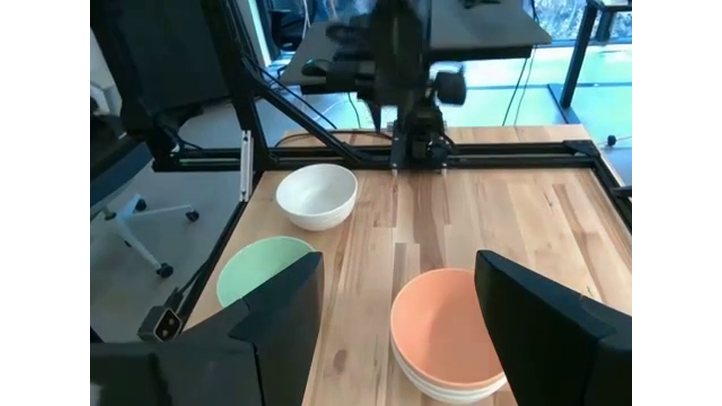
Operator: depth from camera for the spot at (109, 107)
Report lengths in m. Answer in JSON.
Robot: {"value_m": 1.9}
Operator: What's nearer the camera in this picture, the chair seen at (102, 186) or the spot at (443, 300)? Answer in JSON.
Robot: {"value": "spot at (443, 300)"}
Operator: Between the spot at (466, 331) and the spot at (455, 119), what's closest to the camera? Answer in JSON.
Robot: {"value": "spot at (466, 331)"}
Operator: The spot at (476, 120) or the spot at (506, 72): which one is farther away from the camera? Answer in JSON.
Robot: {"value": "spot at (506, 72)"}
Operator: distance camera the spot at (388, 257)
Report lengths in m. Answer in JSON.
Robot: {"value_m": 0.6}
